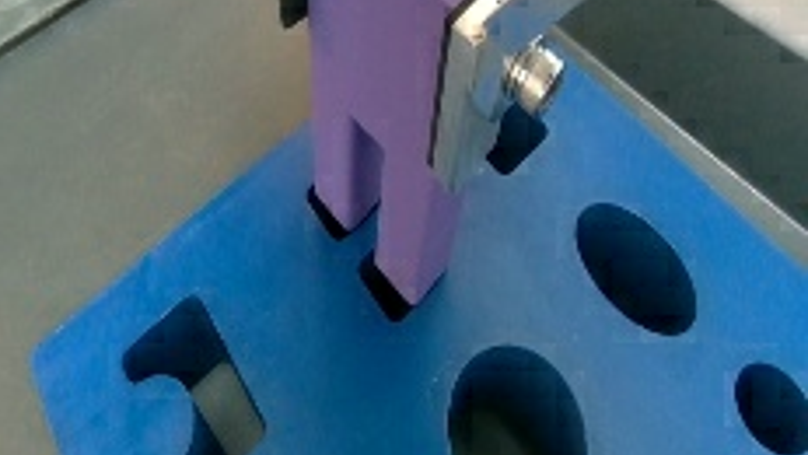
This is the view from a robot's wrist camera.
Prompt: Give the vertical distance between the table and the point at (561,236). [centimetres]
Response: Approximately 4.9 centimetres.

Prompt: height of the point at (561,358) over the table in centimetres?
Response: Approximately 5.0 centimetres.

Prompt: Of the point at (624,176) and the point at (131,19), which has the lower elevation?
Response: The point at (131,19).

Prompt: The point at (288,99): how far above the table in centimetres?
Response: Approximately 0.0 centimetres.

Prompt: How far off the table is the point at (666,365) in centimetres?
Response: Approximately 4.9 centimetres.

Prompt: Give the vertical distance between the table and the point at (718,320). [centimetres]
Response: Approximately 4.9 centimetres.

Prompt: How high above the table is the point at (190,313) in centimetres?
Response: Approximately 4.1 centimetres.

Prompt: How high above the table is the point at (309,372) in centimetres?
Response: Approximately 5.0 centimetres.

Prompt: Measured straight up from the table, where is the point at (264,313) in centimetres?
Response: Approximately 4.9 centimetres.

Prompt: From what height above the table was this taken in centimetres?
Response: Approximately 22.8 centimetres.

